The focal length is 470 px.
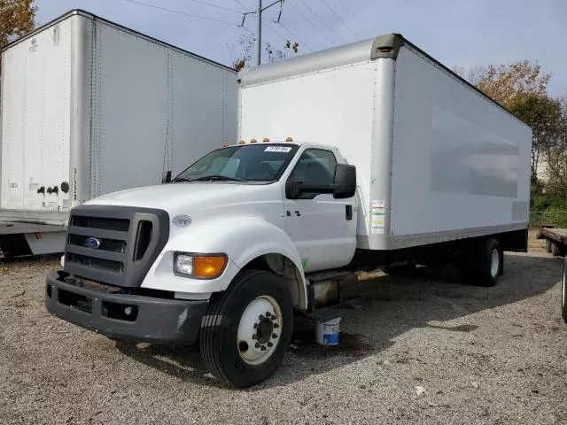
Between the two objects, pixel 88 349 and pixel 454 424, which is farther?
pixel 88 349

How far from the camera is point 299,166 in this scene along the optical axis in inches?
189

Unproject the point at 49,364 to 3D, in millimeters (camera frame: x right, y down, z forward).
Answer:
(-2075, 1345, 4191)

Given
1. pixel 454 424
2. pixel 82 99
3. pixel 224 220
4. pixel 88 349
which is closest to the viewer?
pixel 454 424

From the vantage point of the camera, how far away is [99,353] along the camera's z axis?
4.50 m

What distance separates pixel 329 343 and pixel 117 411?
228 centimetres

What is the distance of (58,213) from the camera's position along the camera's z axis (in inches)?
292

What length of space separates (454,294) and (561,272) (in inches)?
192

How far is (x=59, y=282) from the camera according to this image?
3979mm

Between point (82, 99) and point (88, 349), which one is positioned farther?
point (82, 99)

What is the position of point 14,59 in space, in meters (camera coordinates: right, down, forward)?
(-4.78, -2.72, 8.41)

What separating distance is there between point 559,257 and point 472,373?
12353 millimetres

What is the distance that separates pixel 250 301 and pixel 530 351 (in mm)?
3142

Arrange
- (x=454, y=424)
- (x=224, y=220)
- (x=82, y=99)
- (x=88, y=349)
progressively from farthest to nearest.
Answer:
(x=82, y=99)
(x=88, y=349)
(x=224, y=220)
(x=454, y=424)

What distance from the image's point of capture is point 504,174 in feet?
30.5

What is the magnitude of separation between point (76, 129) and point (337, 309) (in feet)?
15.7

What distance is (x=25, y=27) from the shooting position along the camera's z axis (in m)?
18.6

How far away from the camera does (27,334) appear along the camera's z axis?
504 cm

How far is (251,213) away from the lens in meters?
4.15

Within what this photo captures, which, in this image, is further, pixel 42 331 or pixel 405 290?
pixel 405 290

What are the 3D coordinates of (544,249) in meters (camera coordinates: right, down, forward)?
(9.65, 1.36, 17.50)

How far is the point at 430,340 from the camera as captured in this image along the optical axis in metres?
5.25

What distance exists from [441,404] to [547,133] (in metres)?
31.4
